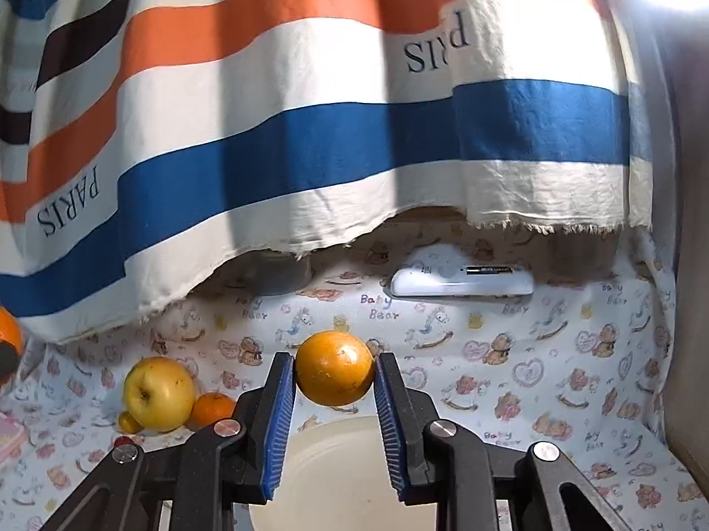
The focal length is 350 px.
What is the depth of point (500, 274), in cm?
29.6
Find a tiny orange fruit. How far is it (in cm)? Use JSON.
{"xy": [128, 421], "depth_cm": 32.8}
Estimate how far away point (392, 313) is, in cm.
32.6
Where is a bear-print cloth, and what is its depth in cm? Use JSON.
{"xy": [559, 400], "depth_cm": 29.7}
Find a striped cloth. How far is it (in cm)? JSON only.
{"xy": [277, 117], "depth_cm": 24.5}
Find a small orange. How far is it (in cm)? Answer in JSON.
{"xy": [334, 367], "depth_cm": 11.2}
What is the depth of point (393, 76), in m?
0.298
